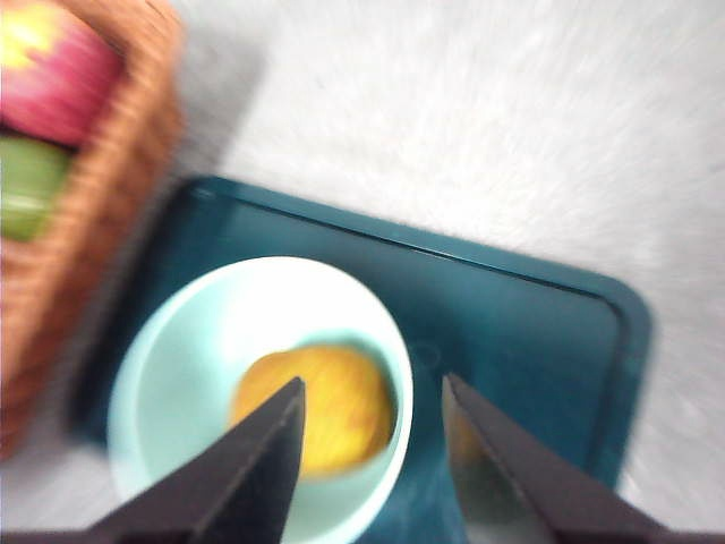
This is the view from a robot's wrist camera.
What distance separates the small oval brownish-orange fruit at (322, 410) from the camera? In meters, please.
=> ~0.204 meters.
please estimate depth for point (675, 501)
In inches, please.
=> ~8.4 inches.
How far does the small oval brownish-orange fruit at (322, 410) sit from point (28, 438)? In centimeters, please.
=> ~18.6 centimeters.
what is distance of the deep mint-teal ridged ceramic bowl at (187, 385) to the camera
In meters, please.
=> ~0.233 meters.
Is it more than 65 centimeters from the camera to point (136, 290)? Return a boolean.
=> False
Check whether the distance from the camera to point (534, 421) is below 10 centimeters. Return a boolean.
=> False
